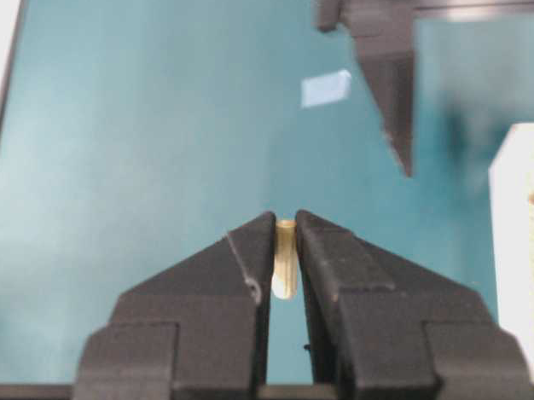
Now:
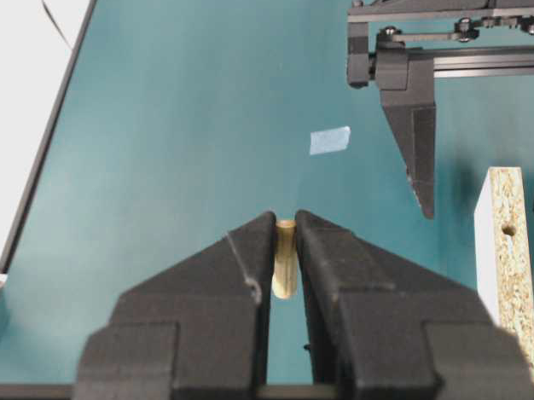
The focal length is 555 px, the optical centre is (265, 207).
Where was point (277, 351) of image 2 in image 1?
[285, 332]
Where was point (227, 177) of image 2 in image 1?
[212, 138]
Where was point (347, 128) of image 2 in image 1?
[345, 72]
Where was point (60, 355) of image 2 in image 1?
[48, 349]
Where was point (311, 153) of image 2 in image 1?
[304, 103]
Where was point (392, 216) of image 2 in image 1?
[401, 174]
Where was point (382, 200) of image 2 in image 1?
[389, 156]
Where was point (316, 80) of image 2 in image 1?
[304, 16]
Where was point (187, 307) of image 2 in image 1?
on the gripper
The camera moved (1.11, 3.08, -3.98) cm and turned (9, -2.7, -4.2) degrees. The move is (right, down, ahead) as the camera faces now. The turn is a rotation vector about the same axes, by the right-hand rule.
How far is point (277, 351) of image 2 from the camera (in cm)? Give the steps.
Match in image 1: (285, 332)
Lens distortion: small
With the camera's turn undone = (285, 332) rotated by (-9, 2.7, 4.2) degrees = (300, 430)
Parallax in y = 430 - 351 = 79 px
Pixels from centre = 430 - 207 = 223 px
Depth = (focal length * move down - pixels from centre * move ahead) / parallax = (555 * 3.08 - 223 * (-3.98)) / 79 = (1709.4 - (-887.54)) / 79 = 2596.94 / 79 = 32.9 cm
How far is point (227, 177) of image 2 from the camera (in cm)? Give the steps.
Match in image 1: (212, 138)
Lens distortion: small
With the camera's turn undone = (212, 138) rotated by (-9, 2.7, 4.2) degrees = (241, 223)
Parallax in y = 223 - 177 = 46 px
Pixels from centre = 223 - 207 = 16 px
Depth = (focal length * move down - pixels from centre * move ahead) / parallax = (555 * 3.08 - 16 * (-3.98)) / 46 = (1709.4 - (-63.68)) / 46 = 1773.08 / 46 = 38.5 cm
